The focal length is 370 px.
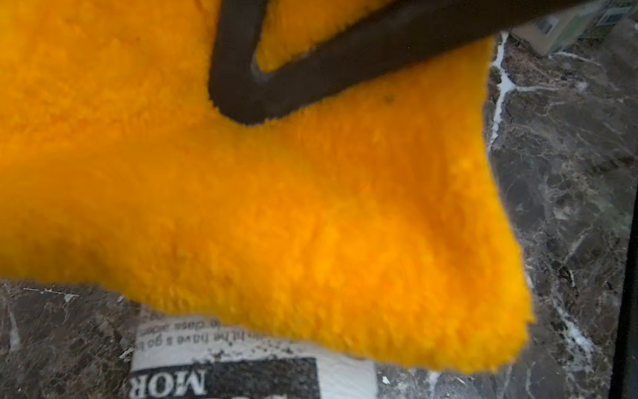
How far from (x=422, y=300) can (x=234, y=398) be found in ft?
0.13

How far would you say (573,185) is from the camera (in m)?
0.31

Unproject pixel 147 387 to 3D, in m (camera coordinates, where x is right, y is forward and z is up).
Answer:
(-0.036, 0.068, -0.037)

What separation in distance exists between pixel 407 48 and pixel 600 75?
1.283ft

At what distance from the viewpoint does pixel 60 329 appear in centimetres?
18.0

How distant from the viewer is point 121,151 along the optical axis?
0.07 m

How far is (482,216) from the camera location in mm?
77

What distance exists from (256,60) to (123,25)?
3.1 cm

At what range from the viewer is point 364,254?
73 mm

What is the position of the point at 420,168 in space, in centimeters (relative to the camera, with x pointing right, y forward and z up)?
(2.0, 8.4, 0.5)

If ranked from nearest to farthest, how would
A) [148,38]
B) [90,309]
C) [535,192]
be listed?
[148,38] → [90,309] → [535,192]

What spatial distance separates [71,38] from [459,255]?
0.09 m

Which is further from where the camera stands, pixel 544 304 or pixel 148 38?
pixel 544 304

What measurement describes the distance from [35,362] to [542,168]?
0.36 metres

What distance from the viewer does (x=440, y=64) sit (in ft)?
0.28

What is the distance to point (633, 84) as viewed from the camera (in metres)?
0.39

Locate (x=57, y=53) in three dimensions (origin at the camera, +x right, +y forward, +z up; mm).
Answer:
(-56, 73, 29)

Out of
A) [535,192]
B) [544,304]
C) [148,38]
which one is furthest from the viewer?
[535,192]

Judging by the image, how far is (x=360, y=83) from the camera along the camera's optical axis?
8.7 centimetres

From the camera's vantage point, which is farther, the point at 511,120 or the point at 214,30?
the point at 511,120

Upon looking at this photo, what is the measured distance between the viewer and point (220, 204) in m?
0.07

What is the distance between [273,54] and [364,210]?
0.135 feet
